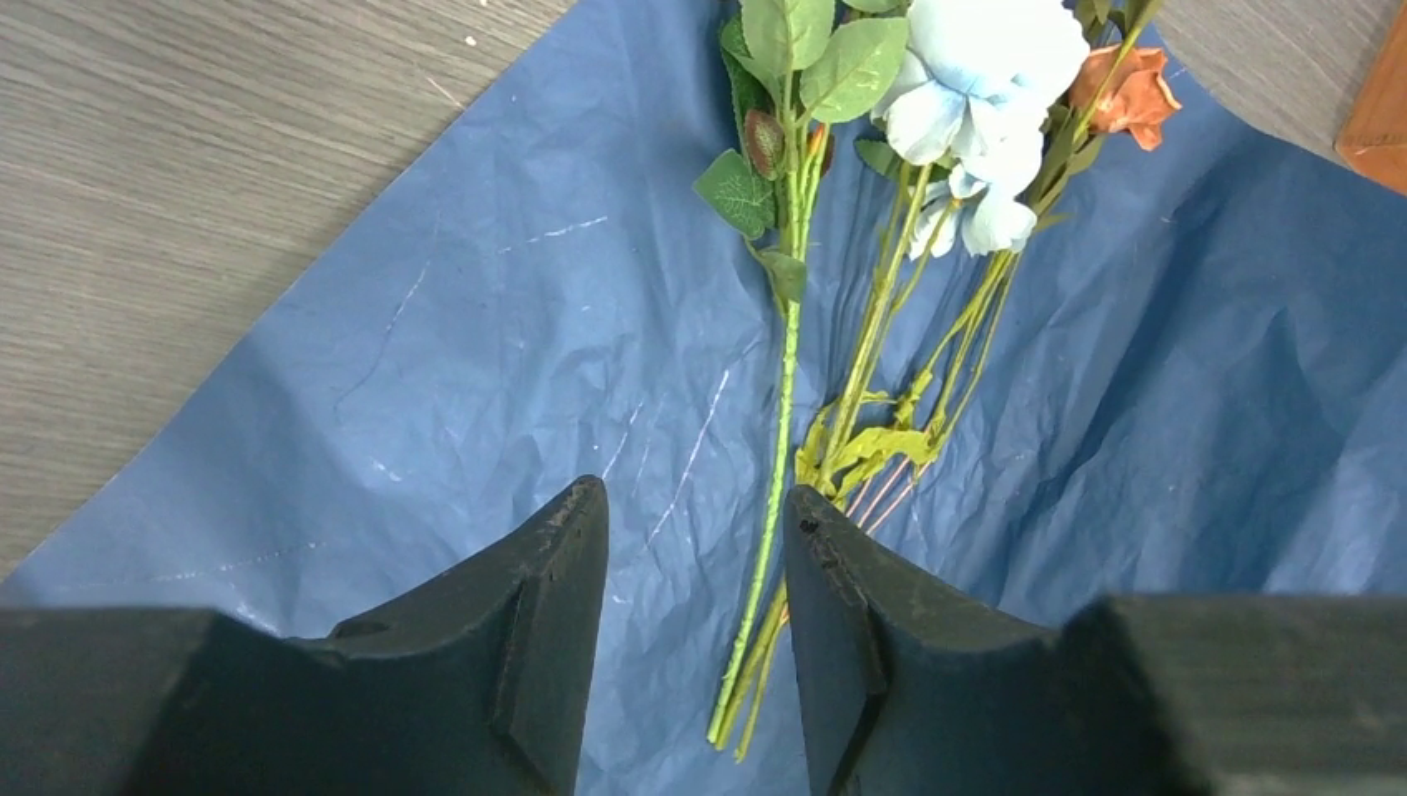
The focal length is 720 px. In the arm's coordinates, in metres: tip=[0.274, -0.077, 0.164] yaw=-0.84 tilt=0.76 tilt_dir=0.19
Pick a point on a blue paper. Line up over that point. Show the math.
Blue paper: at (520, 340)
Spot straight below the gripper: (531, 366)
Error right in the picture ≈ -0.003 m
Error up in the picture ≈ 0.011 m
Picture right, in the arm's axes = (cos(yaw), sin(yaw)) = (cos(-0.84), sin(-0.84)) = (0.667, -0.745)
Picture up, in the arm's axes = (-sin(yaw), cos(yaw)) = (0.745, 0.667)
Move = error right × picture right + error up × picture up = -0.003 × (0.667, -0.745) + 0.011 × (0.745, 0.667) = (0.006, 0.010) m
Target = tip + move = (0.274, -0.077) + (0.006, 0.010) = (0.280, -0.067) m
Distance to move = √(0.006² + 0.010²) = 0.012 m
Lined up before the move (within 0.02 m)? 0.012 < 0.02, so yes
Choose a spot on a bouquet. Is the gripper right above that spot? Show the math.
Bouquet: at (994, 87)
Spot straight below the gripper: (531, 366)
Error right in the picture ≈ 0.157 m
Error up in the picture ≈ 0.103 m
Picture right, in the arm's axes = (cos(yaw), sin(yaw)) = (cos(-0.84), sin(-0.84)) = (0.667, -0.745)
Picture up, in the arm's axes = (-sin(yaw), cos(yaw)) = (0.745, 0.667)
Move = error right × picture right + error up × picture up = 0.157 × (0.667, -0.745) + 0.103 × (0.745, 0.667) = (0.181, -0.048) m
Target = tip + move = (0.274, -0.077) + (0.181, -0.048) = (0.455, -0.125) m
Distance to move = √(0.181² + (-0.048)²) = 0.187 m
Lined up (within 0.02 m)? 0.187 ≥ 0.02, so no
